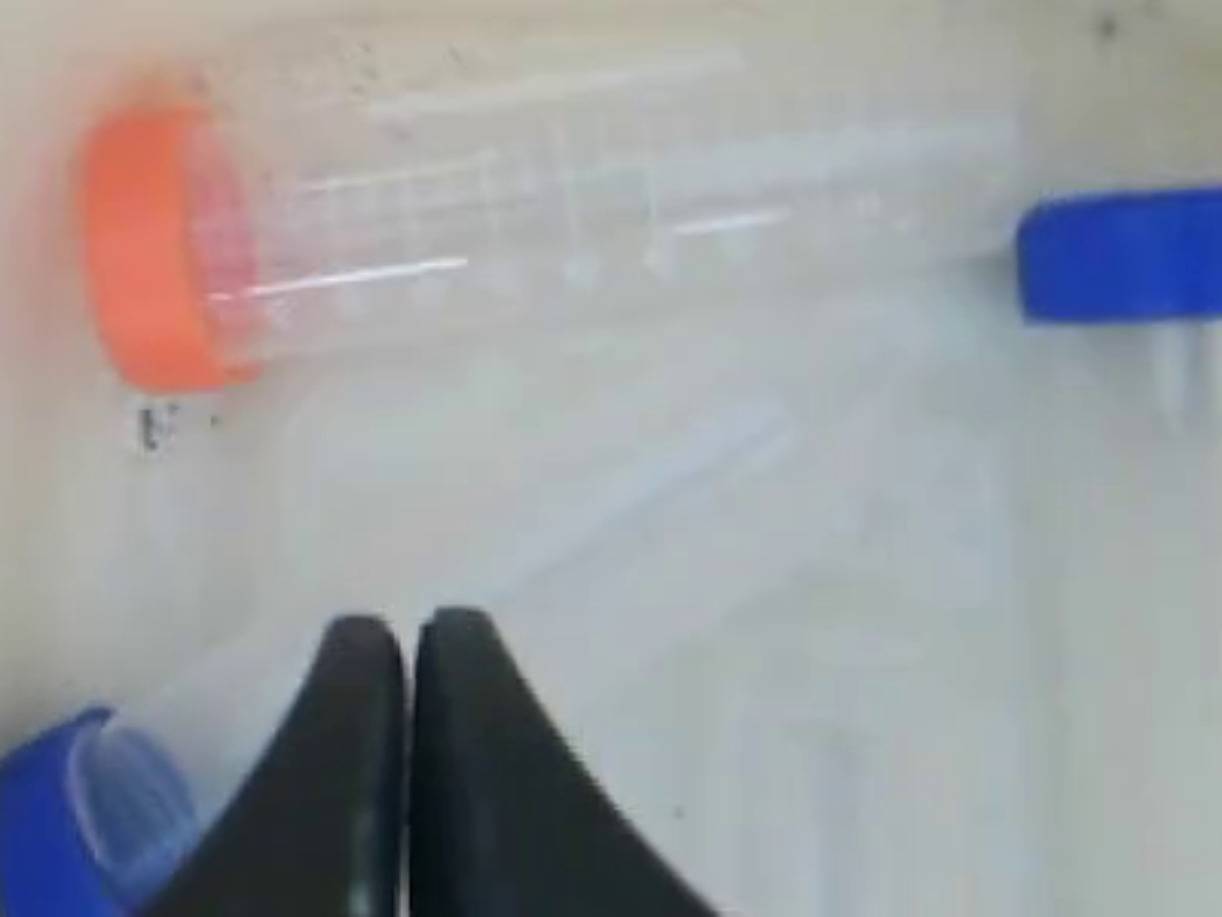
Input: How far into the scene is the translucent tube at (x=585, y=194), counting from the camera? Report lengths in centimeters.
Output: 18.0 centimeters.
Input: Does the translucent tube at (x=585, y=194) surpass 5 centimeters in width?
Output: Nope.
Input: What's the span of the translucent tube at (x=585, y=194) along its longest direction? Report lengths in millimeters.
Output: 107 millimeters.
